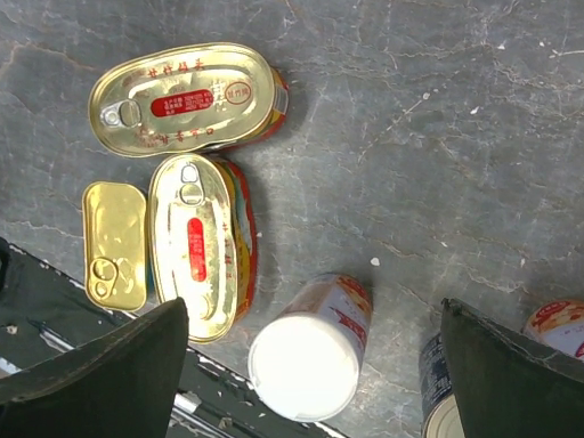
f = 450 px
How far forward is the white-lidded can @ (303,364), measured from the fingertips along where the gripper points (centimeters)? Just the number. 3.4
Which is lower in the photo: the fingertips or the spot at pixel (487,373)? the spot at pixel (487,373)
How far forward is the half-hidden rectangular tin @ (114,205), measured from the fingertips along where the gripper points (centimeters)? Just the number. 16.7
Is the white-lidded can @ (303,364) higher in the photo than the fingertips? no
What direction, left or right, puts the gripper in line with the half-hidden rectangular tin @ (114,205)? left
